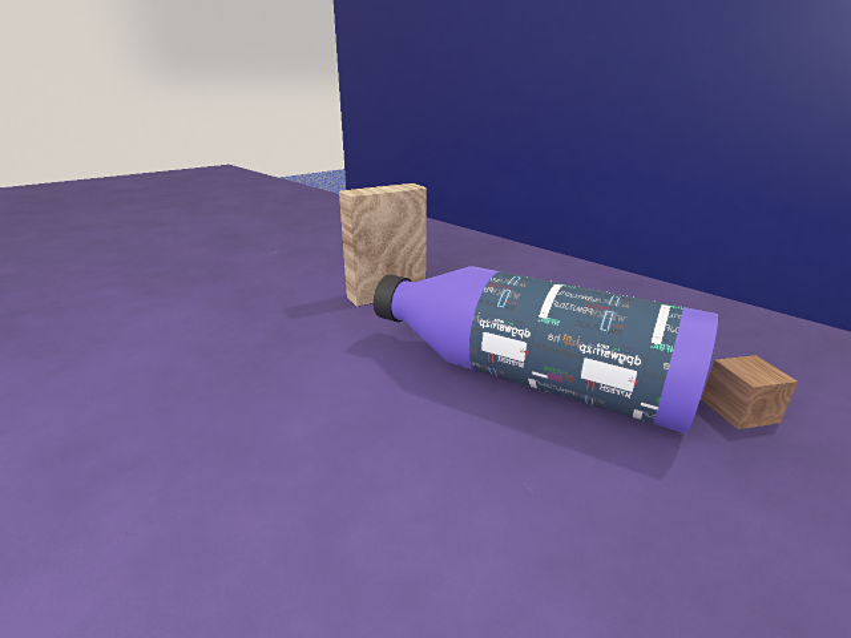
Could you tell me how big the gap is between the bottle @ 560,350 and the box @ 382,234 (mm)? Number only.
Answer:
48
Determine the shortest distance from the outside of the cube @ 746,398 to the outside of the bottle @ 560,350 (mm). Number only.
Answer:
6
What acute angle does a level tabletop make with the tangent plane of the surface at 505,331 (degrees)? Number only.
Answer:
68
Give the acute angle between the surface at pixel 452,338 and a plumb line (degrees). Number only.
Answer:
0
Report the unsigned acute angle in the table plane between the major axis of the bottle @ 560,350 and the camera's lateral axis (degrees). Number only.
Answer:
30
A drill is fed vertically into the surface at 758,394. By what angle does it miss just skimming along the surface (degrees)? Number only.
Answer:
1
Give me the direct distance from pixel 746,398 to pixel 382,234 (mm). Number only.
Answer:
252
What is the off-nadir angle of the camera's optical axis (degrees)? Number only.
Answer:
64
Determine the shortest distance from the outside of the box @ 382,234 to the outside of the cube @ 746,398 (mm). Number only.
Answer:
218
